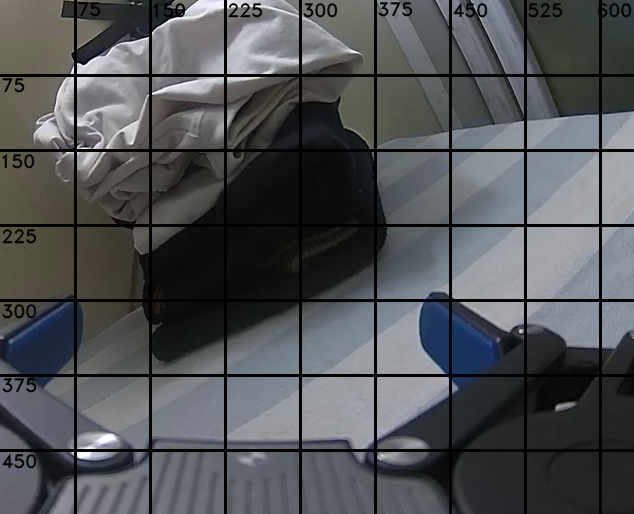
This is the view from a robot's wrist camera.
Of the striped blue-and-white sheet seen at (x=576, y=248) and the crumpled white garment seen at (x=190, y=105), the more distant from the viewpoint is the crumpled white garment.
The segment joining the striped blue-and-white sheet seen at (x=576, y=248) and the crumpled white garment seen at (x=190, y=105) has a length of 24.2 cm.
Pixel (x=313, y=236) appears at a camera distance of 31.4 cm.
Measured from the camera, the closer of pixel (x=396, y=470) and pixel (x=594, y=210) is pixel (x=396, y=470).
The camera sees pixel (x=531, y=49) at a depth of 43.2 cm.
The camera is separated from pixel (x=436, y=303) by 12.7 cm.
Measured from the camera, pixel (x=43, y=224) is 47.0 cm away.
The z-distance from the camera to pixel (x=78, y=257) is 49.0 cm.
